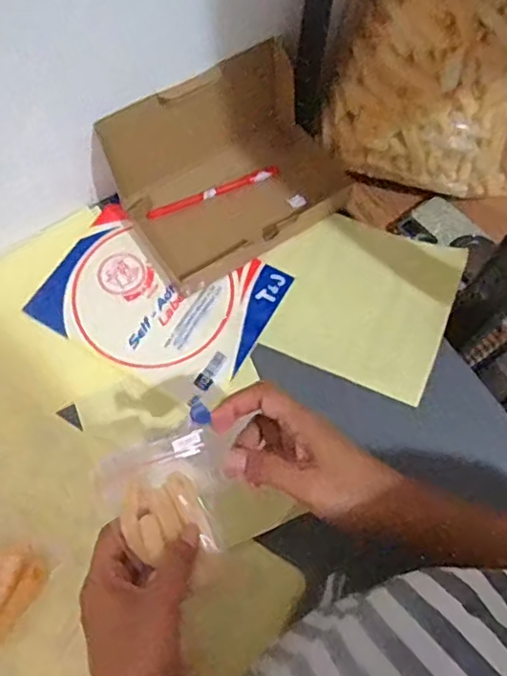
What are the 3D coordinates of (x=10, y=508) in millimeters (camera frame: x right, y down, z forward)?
(-205, 143, 526)

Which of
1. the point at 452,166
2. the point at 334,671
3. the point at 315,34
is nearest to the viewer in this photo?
the point at 334,671

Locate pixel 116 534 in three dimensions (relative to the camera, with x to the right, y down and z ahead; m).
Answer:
(-0.090, 0.129, 0.413)

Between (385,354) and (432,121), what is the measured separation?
8.45 inches

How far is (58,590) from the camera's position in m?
0.496

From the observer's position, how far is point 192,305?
59.1 centimetres

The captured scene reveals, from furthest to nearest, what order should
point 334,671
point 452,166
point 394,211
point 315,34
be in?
point 394,211
point 452,166
point 315,34
point 334,671

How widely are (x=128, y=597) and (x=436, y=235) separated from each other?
47.2 cm

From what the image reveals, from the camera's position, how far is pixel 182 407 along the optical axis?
55.2 cm

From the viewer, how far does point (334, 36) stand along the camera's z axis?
1.845ft

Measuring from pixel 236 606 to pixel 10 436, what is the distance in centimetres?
24.2

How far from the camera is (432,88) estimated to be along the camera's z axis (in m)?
0.523

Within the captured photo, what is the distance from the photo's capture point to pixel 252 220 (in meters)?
0.627

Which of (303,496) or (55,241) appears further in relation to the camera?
(55,241)

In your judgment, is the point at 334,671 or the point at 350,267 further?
the point at 350,267

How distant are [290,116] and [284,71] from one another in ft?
0.164

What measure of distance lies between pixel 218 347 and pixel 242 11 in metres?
0.294

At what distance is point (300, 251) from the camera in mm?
612

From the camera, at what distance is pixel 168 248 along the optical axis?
602mm

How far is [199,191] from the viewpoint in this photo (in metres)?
0.631

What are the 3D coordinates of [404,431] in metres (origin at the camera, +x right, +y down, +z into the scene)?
(0.132, 0.081, 0.552)

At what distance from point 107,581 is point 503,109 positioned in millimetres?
522
